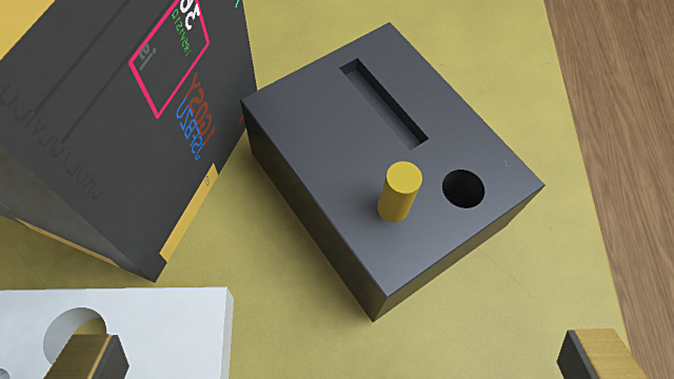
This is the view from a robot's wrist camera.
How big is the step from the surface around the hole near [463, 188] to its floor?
2.3 cm.
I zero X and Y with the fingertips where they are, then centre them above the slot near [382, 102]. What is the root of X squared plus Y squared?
9.8 cm.
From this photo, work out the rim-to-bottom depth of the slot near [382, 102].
0.7 cm.
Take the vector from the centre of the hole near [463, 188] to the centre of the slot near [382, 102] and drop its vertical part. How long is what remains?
4.5 cm.
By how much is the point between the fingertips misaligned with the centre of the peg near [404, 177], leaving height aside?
5.6 cm.
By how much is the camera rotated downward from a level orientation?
64 degrees.
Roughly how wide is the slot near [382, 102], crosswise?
0.9 cm.
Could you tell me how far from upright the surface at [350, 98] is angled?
90 degrees.
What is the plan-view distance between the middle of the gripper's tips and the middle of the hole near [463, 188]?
7.5 cm.
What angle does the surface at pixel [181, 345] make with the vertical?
90 degrees.
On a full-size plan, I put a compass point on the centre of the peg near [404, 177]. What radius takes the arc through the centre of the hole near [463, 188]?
2.7 cm.
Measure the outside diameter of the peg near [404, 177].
1.1 cm.
